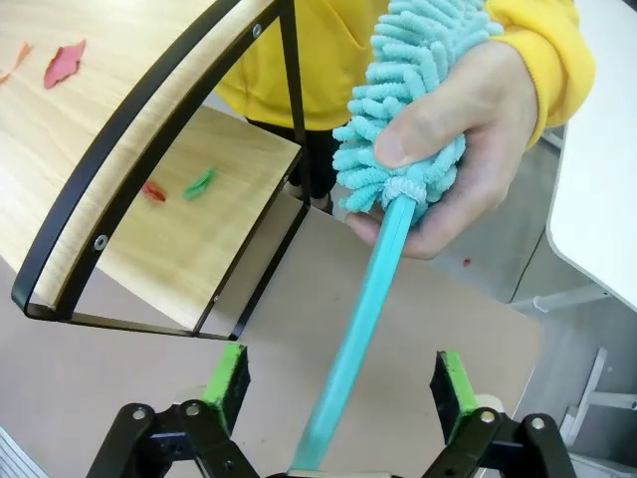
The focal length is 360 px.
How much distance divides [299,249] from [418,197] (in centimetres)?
39.9

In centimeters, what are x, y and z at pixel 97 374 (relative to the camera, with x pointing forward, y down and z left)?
(52.3, 21.7, 36.4)

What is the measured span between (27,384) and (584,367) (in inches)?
67.01

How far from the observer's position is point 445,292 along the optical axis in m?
0.522

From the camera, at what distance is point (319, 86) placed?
1.617 feet

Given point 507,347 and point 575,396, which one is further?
point 575,396

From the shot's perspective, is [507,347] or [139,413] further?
[507,347]

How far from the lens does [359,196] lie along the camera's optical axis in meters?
0.172

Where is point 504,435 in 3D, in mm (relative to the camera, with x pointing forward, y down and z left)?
(84, 53, -55)

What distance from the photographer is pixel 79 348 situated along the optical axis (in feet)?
1.766

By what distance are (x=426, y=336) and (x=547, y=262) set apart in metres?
0.924

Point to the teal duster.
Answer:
(403, 72)

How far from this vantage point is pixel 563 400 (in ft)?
3.394

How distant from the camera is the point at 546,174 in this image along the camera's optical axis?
120.8 cm

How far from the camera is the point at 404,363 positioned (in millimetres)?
505

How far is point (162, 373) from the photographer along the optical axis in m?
0.511

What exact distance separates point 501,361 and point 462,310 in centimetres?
10.4

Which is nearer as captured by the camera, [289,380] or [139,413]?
[139,413]
